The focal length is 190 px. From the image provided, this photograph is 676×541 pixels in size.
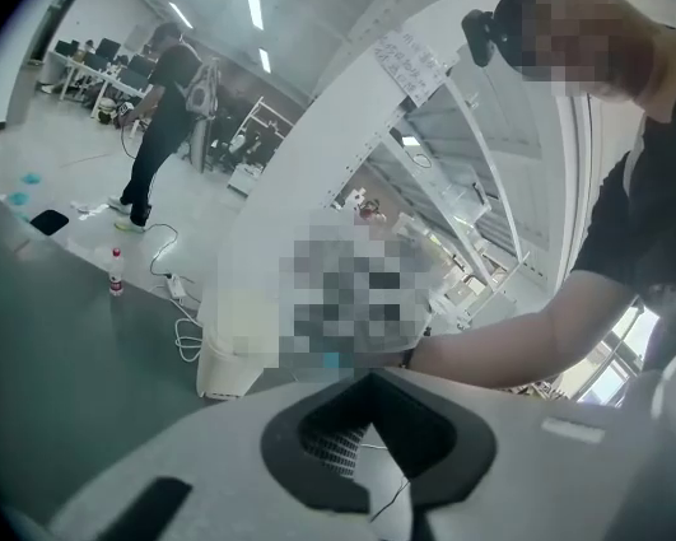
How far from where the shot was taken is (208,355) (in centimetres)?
47.8

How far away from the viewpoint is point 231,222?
2341 mm

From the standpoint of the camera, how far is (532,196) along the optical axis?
1824 mm

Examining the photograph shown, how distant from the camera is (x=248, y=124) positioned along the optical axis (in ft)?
11.53

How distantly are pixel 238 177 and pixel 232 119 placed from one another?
157.9 centimetres

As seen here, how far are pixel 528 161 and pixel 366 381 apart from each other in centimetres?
256.8

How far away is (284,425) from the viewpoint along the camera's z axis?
0.06m

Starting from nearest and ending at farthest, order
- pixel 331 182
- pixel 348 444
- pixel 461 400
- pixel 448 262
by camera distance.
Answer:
pixel 461 400 < pixel 348 444 < pixel 331 182 < pixel 448 262

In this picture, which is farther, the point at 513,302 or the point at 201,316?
the point at 513,302

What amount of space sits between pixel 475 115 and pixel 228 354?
302.3 centimetres

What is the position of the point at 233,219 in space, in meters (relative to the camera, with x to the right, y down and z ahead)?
(-1.403, -0.678, 2.429)

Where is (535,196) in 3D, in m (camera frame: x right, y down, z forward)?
(2.712, -1.085, 1.771)

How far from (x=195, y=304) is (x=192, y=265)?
48.9 cm

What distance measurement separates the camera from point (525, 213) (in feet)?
7.43

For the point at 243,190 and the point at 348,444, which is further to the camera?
the point at 243,190

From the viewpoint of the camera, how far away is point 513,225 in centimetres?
116.8

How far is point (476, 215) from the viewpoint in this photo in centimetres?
105.7

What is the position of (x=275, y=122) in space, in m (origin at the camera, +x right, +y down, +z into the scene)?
(-1.504, -3.344, 3.753)

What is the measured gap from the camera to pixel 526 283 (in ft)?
11.11

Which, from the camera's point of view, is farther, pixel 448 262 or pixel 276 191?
pixel 448 262

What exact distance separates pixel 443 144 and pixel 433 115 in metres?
0.27

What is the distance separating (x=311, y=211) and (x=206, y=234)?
5.830 ft

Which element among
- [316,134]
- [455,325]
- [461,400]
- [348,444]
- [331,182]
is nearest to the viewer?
[461,400]
